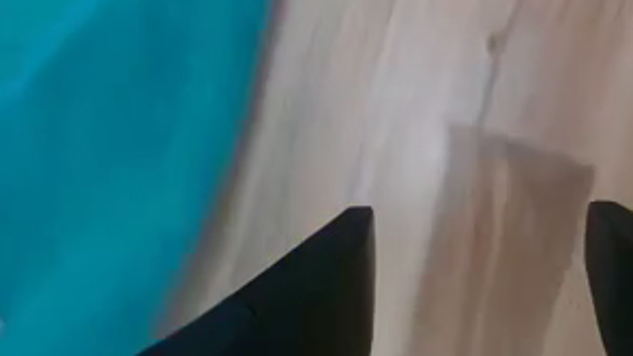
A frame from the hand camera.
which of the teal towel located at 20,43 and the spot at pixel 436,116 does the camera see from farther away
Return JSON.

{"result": "teal towel located at 20,43"}

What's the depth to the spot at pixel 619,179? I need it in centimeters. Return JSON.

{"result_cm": 16.8}

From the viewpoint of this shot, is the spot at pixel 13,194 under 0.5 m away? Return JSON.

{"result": true}

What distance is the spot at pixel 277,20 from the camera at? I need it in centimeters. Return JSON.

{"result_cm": 20.1}

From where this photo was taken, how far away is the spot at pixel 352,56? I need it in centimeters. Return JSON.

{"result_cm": 19.3}

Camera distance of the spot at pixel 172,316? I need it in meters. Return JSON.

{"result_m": 0.213}

